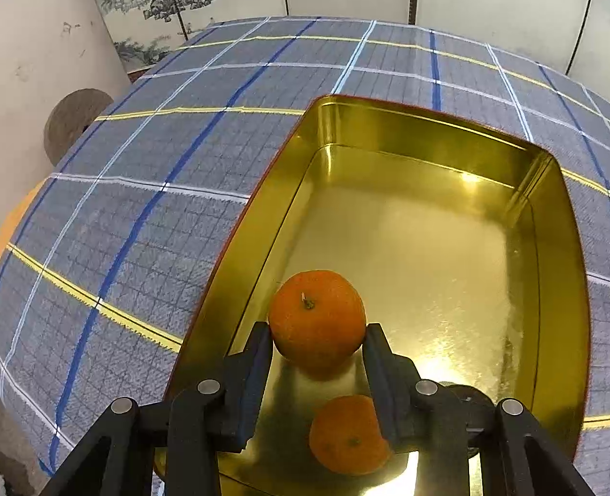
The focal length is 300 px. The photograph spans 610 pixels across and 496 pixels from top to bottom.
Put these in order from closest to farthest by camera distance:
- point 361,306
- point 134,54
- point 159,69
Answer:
point 361,306, point 159,69, point 134,54

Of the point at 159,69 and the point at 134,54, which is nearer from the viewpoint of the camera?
the point at 159,69

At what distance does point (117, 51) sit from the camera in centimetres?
109.3

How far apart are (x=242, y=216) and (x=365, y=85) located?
231 millimetres

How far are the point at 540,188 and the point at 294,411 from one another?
0.217 meters

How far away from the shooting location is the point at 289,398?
136mm

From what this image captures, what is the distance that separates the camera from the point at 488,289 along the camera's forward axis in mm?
153

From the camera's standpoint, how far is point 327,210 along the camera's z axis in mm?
192

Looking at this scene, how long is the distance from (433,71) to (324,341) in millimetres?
345

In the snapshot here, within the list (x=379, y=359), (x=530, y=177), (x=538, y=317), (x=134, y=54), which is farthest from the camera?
(x=134, y=54)

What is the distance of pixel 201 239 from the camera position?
0.194 meters

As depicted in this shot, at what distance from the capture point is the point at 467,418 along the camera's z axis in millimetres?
63

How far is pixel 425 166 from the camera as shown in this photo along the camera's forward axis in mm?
204

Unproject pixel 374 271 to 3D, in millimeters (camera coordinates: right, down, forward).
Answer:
(40, 14, 168)

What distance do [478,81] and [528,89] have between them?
91 millimetres

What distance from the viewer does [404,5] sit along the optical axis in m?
0.574

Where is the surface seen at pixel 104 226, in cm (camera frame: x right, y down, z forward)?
(-17.3, -1.9, 21.3)

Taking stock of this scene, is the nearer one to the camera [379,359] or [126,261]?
[379,359]

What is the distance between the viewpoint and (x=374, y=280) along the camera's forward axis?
0.541 feet

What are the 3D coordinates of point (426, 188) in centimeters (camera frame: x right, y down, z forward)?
(8.5, -4.3, 19.4)

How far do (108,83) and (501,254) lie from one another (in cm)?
181.3

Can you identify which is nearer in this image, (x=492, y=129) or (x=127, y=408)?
(x=127, y=408)

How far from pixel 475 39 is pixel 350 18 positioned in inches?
17.68
